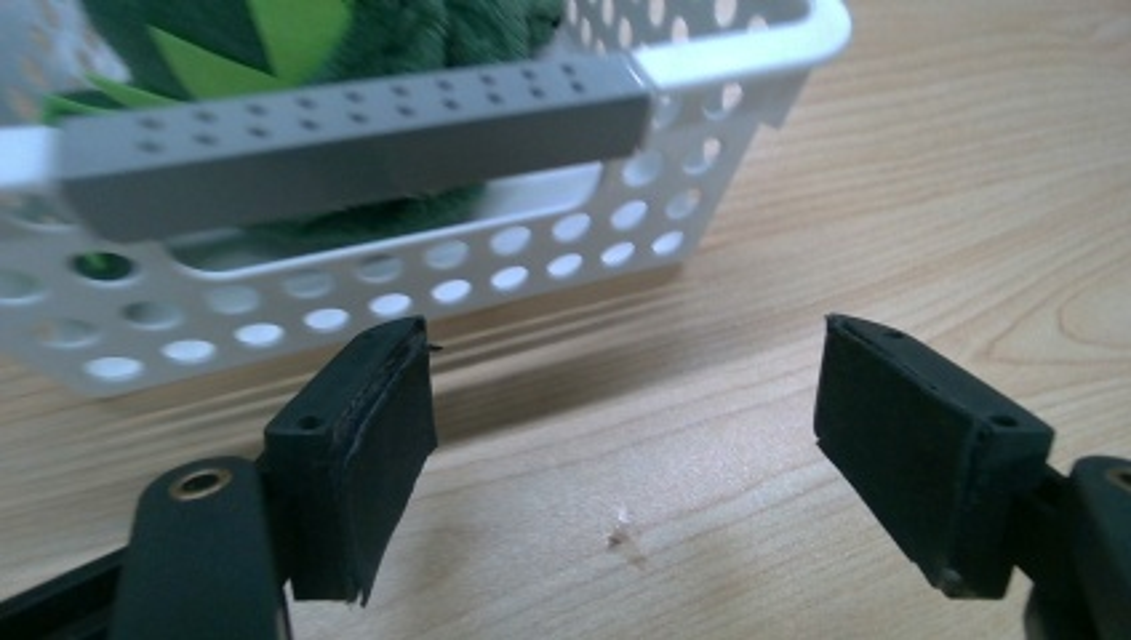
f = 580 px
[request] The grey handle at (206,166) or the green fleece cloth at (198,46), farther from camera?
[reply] Looks like the green fleece cloth.
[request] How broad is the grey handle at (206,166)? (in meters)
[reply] The grey handle at (206,166): about 0.016 meters.
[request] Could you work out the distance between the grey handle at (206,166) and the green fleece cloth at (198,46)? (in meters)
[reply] 0.045 meters
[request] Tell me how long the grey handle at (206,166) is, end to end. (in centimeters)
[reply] It measures roughly 7.9 centimeters.
